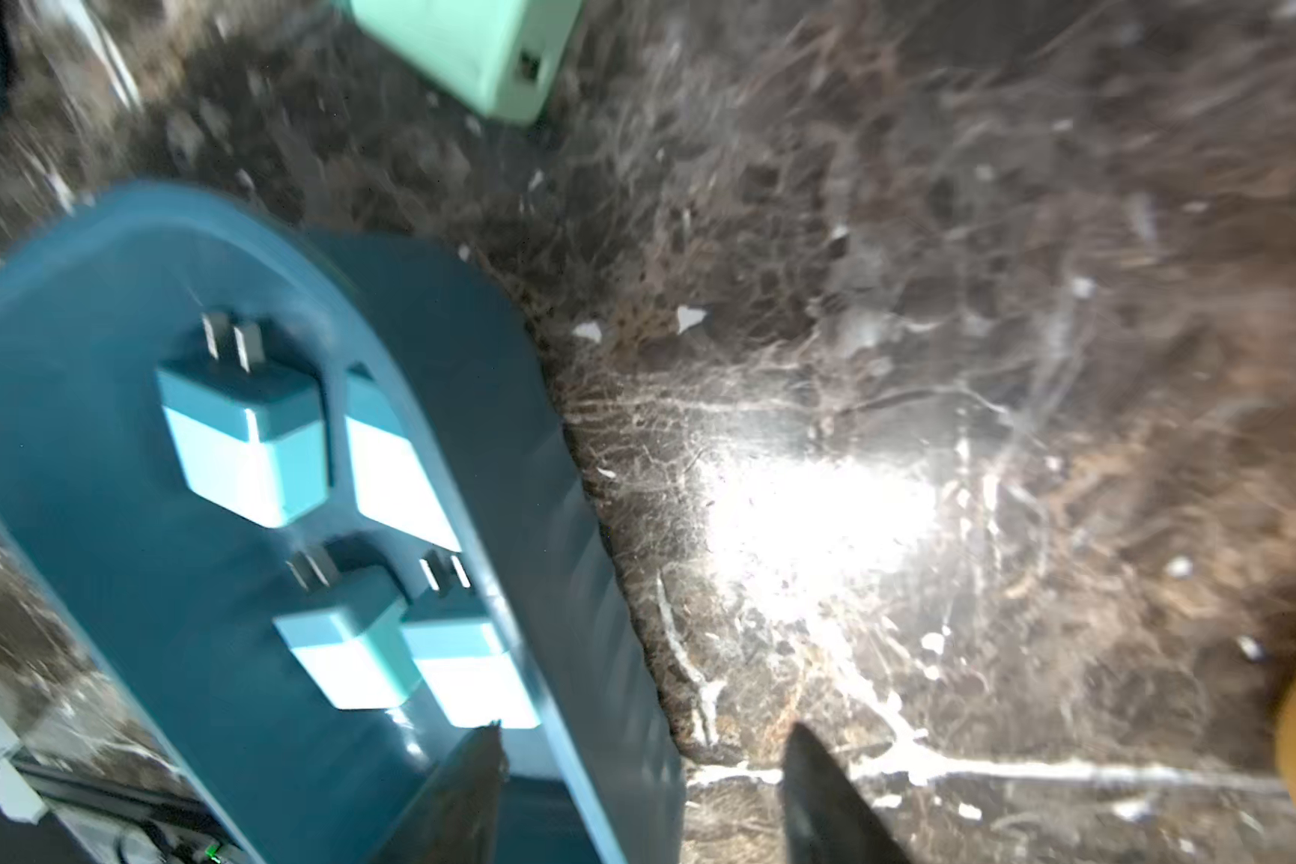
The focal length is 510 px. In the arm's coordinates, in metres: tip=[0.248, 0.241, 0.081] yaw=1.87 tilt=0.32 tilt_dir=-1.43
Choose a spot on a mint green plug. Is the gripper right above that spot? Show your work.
Mint green plug: at (489, 48)
Going straight down, the gripper lands at: (708, 542)
Offset right in the image ≈ -0.044 m
Offset up in the image ≈ 0.113 m
Image right, in the arm's axes = (cos(yaw), sin(yaw)) = (cos(1.87), sin(1.87)) = (-0.295, 0.956)
Image up, in the arm's axes = (-sin(yaw), cos(yaw)) = (-0.956, -0.295)
Move = offset right × image right + offset up × image up = -0.044 × (-0.295, 0.956) + 0.113 × (-0.956, -0.295) = (-0.095, -0.075) m
Target = tip + move = (0.248, 0.241) + (-0.095, -0.075) = (0.153, 0.166) m
Distance to move = √((-0.095)² + (-0.075)²) = 0.121 m
Lined up (within 0.02 m)? 0.121 ≥ 0.02, so no
